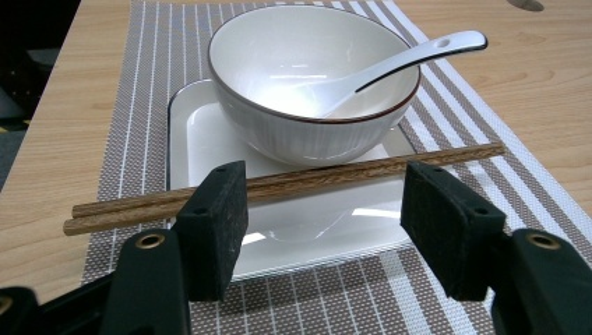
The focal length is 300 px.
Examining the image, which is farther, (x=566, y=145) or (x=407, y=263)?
(x=566, y=145)

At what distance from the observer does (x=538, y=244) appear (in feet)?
0.206

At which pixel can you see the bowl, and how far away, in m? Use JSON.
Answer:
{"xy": [314, 77], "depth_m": 0.208}

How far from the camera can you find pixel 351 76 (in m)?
0.187

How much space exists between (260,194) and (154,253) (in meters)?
0.097

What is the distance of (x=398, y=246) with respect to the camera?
6.82 inches

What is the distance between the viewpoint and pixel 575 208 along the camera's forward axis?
0.203m

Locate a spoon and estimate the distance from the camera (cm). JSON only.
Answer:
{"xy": [391, 66], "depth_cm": 16.8}

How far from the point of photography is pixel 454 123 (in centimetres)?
24.5

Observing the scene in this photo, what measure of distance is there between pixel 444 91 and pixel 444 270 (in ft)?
0.772

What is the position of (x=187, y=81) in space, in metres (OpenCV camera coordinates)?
(-0.089, -0.071, 0.248)

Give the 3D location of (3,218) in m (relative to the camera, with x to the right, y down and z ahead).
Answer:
(-0.159, 0.028, 0.164)

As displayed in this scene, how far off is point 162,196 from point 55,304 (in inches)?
3.68

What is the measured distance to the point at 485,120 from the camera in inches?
9.88

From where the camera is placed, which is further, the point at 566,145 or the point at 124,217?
the point at 566,145

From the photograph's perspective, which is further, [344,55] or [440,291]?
[344,55]

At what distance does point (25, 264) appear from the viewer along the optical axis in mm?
151

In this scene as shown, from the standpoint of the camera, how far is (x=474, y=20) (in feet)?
1.204

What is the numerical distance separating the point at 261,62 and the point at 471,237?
0.167 metres
